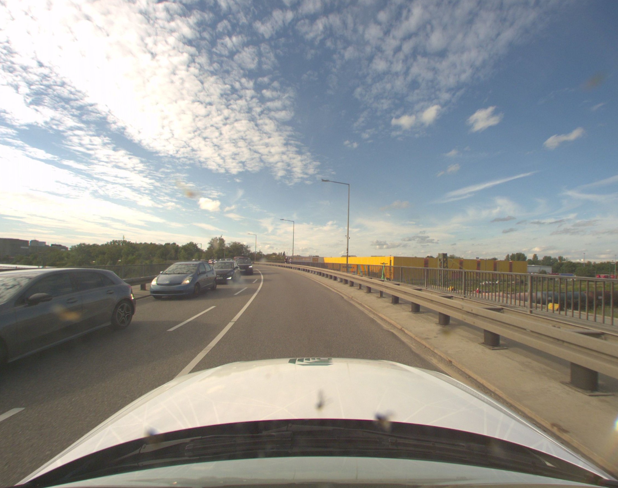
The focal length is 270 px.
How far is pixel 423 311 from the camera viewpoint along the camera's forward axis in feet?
22.2

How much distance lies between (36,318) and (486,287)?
10.3m

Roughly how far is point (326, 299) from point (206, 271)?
5666 mm

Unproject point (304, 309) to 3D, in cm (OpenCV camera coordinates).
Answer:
(-15, 193, 786)

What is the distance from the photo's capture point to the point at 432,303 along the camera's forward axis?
531 centimetres

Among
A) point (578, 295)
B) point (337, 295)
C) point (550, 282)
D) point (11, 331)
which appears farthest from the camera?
point (337, 295)

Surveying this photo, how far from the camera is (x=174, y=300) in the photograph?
10091 millimetres

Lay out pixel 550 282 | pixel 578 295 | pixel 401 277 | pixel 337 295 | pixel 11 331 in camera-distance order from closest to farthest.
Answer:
pixel 11 331, pixel 578 295, pixel 550 282, pixel 337 295, pixel 401 277

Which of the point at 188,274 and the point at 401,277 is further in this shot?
the point at 401,277

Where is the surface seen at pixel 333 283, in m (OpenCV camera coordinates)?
(1.38, 2.21, 15.01)

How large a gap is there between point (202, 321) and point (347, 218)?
2025cm

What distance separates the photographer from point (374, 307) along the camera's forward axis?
7.66m

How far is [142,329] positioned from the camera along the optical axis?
5950 millimetres

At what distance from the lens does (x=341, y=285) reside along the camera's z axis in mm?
13788

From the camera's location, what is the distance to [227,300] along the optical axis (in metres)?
9.75

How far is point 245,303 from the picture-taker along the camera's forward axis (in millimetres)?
9128

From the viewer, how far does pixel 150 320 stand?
667cm

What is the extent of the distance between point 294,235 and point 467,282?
42.5 meters

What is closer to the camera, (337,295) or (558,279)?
(558,279)

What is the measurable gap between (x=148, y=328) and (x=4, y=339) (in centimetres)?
254

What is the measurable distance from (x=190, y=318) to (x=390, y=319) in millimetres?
5005

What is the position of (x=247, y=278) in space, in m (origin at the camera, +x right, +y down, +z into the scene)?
(-4.81, 2.69, 20.70)

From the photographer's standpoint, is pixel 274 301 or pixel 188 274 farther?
pixel 188 274
